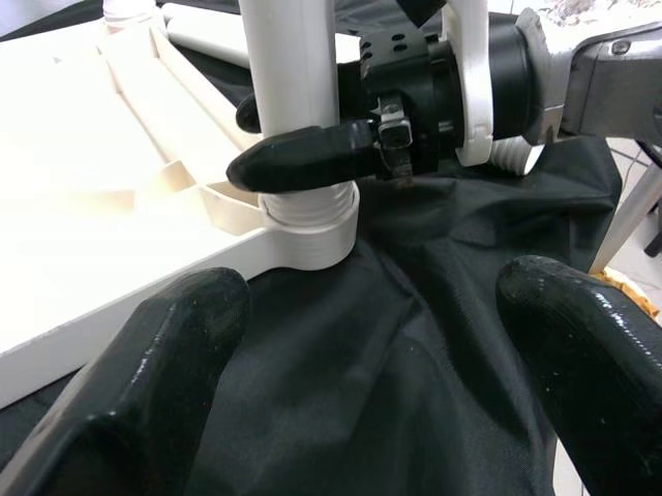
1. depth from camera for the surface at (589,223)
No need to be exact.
260 millimetres
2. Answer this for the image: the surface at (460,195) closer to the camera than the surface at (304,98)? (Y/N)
N
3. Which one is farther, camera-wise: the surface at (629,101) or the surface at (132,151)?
the surface at (132,151)
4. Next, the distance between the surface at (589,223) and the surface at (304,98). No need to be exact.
200 millimetres
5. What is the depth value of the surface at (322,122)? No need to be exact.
179 millimetres
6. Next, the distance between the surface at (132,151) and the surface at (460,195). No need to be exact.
234 millimetres
